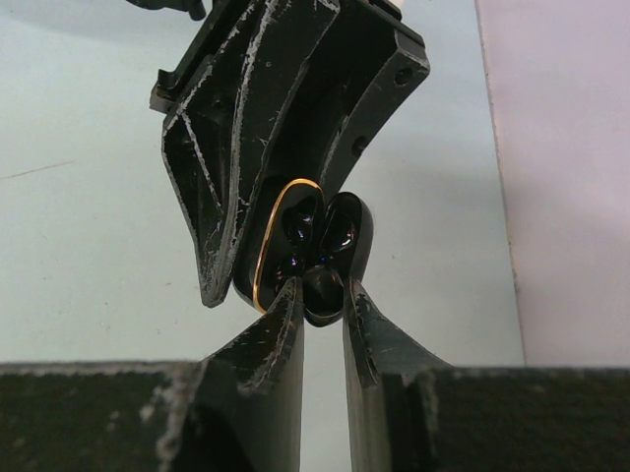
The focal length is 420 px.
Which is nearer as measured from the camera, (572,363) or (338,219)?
(338,219)

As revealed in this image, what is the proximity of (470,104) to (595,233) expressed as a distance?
28.5 centimetres

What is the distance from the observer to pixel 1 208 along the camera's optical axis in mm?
385

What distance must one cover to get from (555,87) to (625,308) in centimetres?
34.6

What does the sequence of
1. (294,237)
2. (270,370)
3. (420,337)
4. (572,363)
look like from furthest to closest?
(572,363) > (420,337) > (294,237) > (270,370)

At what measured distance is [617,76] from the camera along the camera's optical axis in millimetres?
568

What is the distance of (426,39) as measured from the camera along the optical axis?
26.83 inches

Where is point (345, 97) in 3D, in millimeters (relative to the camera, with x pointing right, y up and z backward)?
(12, 55, -168)

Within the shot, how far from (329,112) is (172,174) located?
0.245 feet

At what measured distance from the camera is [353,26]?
0.15 meters

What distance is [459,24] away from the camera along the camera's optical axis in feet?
2.40

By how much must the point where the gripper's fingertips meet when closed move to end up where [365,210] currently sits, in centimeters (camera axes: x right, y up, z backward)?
(1.6, 2.7, -1.3)

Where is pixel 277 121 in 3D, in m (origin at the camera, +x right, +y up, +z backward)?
(-0.014, 0.042, -0.156)

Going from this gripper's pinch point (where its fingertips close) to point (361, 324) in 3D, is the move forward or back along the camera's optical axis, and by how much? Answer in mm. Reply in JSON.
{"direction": "back", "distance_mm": 52}

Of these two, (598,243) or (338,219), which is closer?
(338,219)

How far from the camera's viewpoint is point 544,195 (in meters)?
0.66

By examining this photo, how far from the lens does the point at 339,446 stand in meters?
0.50

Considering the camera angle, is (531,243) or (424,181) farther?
(531,243)

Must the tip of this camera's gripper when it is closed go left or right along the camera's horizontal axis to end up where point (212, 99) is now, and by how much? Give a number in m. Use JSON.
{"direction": "left", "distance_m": 0.045}

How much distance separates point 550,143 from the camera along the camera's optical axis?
0.65 meters

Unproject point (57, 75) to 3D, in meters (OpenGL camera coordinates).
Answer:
(-0.254, 0.159, -0.422)

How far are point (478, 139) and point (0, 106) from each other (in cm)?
64.9

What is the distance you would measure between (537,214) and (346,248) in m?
0.62

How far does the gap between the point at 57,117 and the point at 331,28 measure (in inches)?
14.61

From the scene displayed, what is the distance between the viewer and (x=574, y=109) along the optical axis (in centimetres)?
62.0

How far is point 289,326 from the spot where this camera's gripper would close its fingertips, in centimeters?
5.3

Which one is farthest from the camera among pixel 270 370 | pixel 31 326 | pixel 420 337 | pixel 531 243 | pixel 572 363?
pixel 531 243
